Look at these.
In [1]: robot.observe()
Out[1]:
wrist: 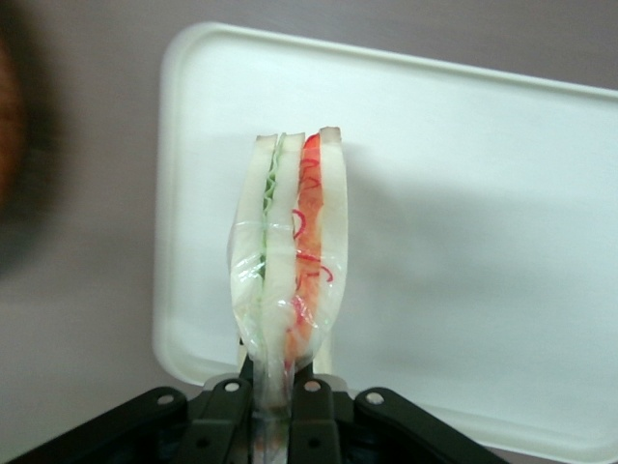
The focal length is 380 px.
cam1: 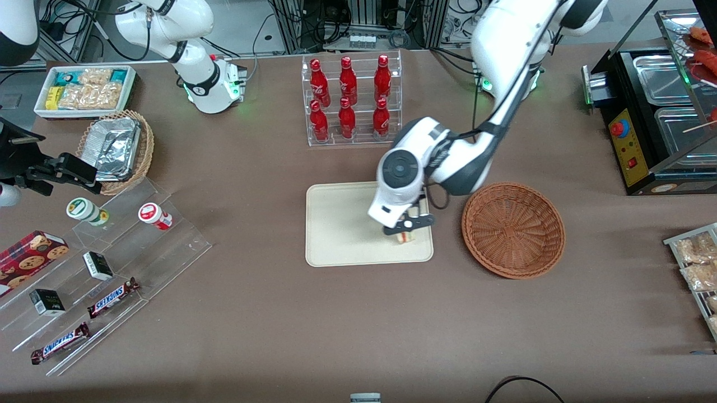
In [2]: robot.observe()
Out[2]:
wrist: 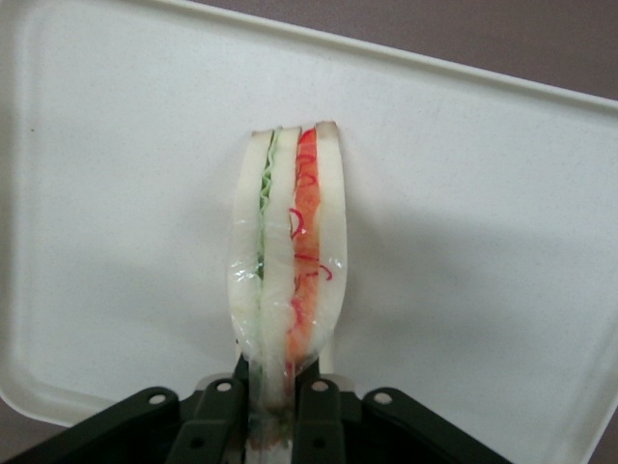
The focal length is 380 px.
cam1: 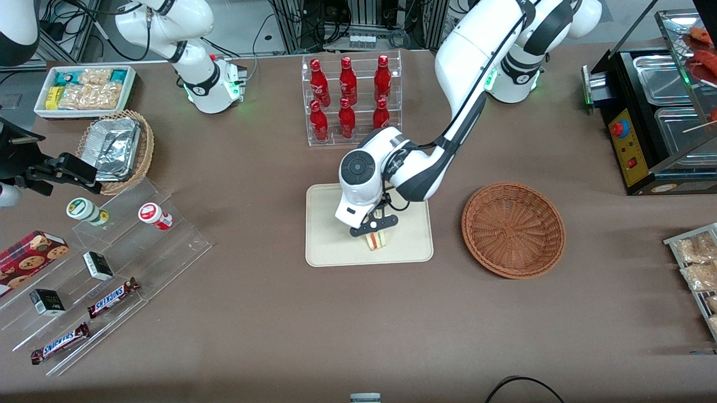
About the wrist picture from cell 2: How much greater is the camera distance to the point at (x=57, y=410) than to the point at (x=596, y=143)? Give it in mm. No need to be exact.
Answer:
62
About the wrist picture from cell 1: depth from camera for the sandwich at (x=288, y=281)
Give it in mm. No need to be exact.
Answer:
133
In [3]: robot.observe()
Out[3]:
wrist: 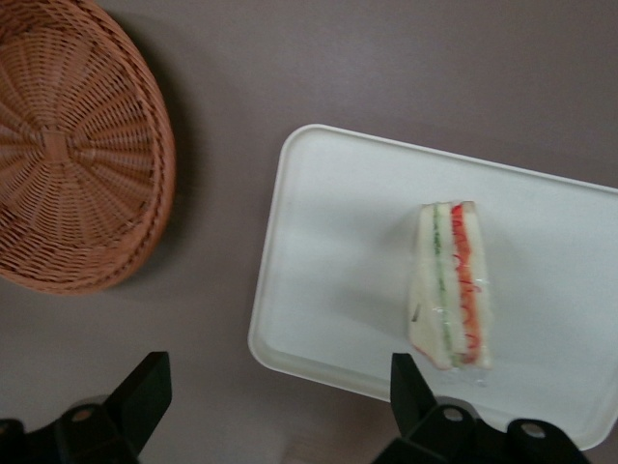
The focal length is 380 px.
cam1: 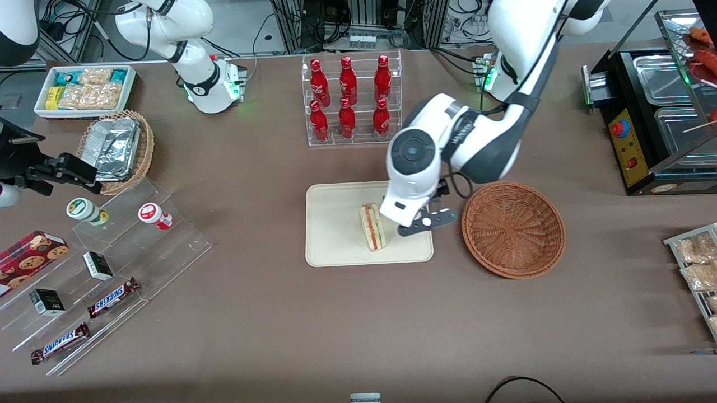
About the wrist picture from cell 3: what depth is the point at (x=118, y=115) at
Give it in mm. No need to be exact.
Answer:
363
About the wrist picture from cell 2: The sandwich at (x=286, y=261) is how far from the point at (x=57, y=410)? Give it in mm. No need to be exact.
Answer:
224
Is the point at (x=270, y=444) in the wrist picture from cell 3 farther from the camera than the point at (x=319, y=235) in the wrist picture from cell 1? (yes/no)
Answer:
Yes
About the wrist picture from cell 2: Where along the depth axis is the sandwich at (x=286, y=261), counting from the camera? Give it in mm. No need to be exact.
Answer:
147
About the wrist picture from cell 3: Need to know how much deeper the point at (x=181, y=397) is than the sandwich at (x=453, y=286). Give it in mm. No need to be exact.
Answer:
147
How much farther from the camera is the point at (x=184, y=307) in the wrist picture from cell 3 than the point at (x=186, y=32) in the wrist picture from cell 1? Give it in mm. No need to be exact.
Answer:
190
